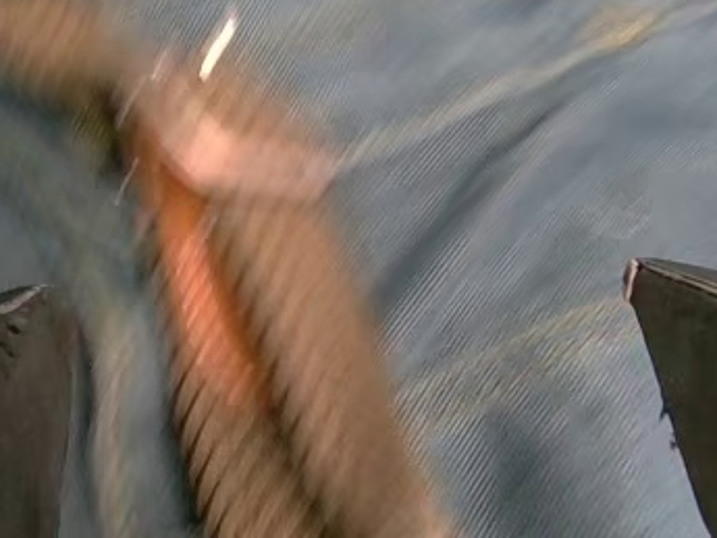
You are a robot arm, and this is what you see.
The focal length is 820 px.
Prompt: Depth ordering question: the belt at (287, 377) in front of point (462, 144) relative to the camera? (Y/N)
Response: Y

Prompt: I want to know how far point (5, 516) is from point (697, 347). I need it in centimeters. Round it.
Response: 7 centimeters

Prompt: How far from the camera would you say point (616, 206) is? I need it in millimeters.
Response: 184 millimeters

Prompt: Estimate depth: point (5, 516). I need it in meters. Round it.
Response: 0.07 meters

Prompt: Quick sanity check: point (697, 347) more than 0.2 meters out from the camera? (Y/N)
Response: N

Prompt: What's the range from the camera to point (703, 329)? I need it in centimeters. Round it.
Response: 9 centimeters

